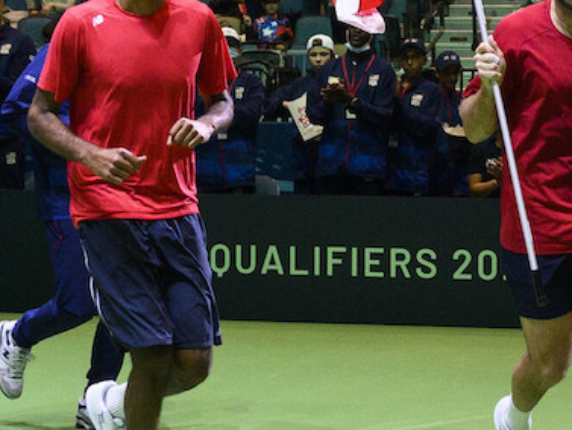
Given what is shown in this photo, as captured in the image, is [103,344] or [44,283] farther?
[44,283]

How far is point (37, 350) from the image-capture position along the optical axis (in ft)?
33.6

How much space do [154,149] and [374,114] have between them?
6227 mm

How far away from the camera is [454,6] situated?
17866 mm

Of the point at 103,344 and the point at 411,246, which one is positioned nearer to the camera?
the point at 103,344

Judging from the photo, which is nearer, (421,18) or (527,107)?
(527,107)

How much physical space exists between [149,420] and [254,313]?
18.6ft

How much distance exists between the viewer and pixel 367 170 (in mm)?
11898

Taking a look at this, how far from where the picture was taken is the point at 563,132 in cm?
588

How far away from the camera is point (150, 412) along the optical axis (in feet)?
18.5

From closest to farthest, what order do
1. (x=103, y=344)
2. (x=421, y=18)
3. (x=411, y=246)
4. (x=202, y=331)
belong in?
(x=202, y=331), (x=103, y=344), (x=411, y=246), (x=421, y=18)

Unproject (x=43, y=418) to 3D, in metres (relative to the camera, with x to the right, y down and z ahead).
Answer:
(-1.13, 0.94, 8.16)

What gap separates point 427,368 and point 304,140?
3.05 m

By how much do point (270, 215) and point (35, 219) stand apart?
1559 millimetres

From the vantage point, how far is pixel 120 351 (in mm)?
7326

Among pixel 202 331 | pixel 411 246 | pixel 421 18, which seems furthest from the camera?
pixel 421 18

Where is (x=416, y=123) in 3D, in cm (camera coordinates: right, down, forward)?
(87, -61, 1178)

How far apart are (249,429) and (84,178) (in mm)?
2496

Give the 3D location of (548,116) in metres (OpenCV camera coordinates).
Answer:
(0.88, -0.33, 5.90)

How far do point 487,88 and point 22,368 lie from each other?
292 centimetres

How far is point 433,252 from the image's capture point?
11.1 metres

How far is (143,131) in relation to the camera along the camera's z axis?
5708 mm

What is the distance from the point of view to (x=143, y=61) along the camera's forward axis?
5690 mm
